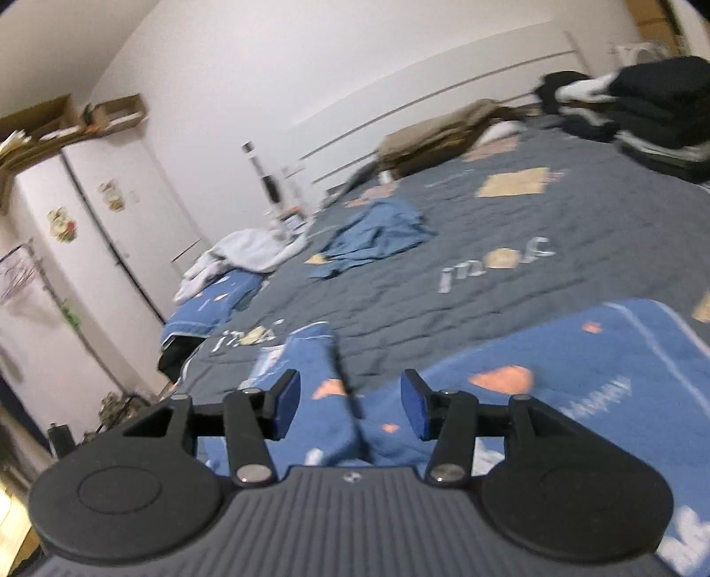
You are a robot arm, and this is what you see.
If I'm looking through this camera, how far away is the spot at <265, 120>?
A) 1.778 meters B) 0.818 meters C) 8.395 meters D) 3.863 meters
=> A) 1.778 meters
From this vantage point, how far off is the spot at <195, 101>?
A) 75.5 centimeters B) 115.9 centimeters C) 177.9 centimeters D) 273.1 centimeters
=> C) 177.9 centimeters
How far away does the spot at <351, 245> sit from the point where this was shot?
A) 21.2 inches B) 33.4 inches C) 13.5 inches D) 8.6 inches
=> B) 33.4 inches
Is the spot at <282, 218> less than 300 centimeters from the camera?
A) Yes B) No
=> A) Yes
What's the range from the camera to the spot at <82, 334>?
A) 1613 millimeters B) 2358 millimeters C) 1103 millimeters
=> A) 1613 millimeters
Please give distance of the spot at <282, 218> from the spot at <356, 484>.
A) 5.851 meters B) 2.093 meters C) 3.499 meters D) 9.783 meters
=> B) 2.093 meters
